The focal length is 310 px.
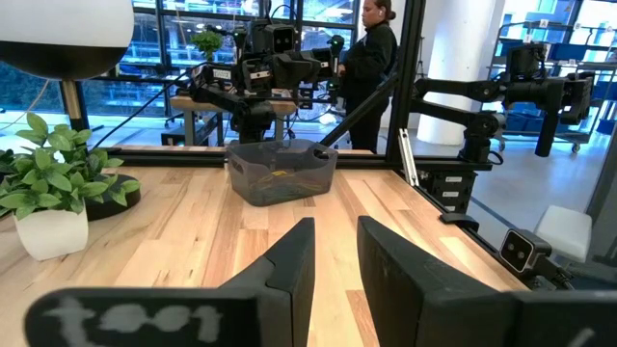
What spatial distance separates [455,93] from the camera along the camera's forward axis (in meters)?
0.81

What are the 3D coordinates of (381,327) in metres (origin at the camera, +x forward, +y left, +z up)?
(0.082, -0.018, -0.039)

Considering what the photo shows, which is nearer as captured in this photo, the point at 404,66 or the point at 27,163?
the point at 27,163

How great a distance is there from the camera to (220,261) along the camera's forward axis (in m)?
0.41

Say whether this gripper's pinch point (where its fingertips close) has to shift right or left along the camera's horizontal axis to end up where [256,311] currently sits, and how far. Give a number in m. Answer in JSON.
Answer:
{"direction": "left", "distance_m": 0.016}

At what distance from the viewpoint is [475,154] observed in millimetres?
846

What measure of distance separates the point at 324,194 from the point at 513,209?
102.70 inches

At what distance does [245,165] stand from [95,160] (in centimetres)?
21.0

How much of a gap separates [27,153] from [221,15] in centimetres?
356.4

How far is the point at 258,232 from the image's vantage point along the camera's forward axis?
48.0cm

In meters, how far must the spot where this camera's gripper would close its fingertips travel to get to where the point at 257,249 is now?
0.35

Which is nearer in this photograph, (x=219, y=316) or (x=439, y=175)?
(x=219, y=316)

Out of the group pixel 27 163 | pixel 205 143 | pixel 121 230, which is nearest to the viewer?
pixel 27 163

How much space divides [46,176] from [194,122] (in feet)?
5.63

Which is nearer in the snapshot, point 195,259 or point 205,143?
point 195,259

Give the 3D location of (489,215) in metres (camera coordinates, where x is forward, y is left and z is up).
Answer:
(2.529, -1.454, -0.314)

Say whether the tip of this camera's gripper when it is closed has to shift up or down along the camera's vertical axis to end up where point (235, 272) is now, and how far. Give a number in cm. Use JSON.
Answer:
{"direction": "down", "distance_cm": 10.0}

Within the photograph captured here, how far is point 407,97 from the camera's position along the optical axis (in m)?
0.74

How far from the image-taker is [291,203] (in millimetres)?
580

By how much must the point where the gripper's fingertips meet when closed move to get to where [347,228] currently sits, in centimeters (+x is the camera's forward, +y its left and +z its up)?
(39.6, -4.9, -6.5)

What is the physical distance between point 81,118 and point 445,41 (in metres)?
3.73

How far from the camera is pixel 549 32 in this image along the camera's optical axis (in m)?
3.68

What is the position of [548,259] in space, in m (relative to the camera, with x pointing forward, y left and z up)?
(0.388, -0.298, -0.104)

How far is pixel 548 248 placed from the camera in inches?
15.17

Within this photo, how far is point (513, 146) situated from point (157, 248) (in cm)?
536.9

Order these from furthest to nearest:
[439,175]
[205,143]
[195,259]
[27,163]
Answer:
[205,143], [439,175], [195,259], [27,163]

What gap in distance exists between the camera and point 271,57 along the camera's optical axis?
55.3 cm
